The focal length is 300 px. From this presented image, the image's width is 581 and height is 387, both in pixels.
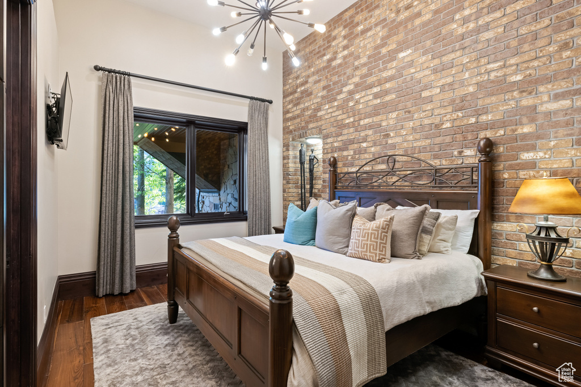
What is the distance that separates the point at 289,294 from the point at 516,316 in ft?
5.34

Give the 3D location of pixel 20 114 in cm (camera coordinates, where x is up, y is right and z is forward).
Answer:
(42, -142, 159)

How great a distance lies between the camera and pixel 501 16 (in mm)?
2354

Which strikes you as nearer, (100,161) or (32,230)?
(32,230)

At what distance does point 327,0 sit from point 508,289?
3442 mm

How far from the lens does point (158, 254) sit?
385 centimetres

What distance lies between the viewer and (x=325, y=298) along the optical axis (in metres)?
1.48

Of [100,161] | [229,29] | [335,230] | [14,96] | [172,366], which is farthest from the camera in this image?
[229,29]

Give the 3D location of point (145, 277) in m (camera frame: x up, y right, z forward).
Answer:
(-1.04, -1.79, 3.73)

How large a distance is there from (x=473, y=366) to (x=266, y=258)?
157 cm

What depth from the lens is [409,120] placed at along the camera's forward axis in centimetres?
303

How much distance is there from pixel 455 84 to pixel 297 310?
2.43 m

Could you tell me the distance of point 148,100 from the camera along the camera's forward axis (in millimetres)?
3742

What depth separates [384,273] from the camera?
1.85m

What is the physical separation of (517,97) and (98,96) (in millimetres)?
4069

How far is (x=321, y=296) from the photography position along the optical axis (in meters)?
1.48

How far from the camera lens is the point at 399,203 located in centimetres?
299

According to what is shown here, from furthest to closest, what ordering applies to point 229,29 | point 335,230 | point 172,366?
point 229,29 → point 335,230 → point 172,366

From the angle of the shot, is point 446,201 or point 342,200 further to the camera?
point 342,200

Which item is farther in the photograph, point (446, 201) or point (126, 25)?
point (126, 25)

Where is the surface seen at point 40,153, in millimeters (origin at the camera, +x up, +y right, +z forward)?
(268, -1686, 2041)

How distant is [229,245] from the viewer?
2660 mm

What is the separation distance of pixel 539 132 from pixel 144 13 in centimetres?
427
